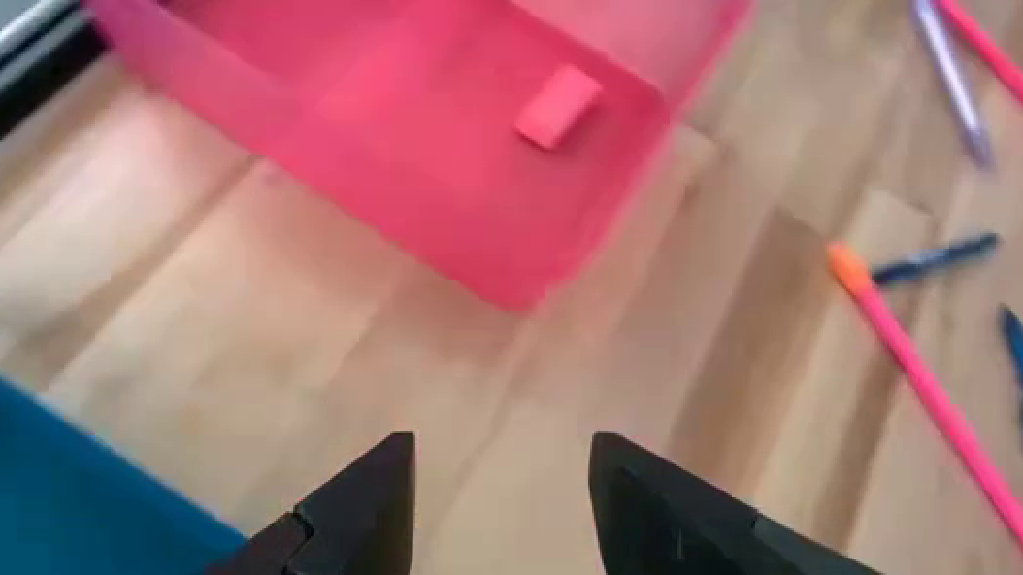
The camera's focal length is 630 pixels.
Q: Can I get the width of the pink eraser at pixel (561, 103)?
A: 0.025 m
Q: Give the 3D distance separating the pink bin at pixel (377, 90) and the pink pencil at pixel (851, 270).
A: 0.253 m
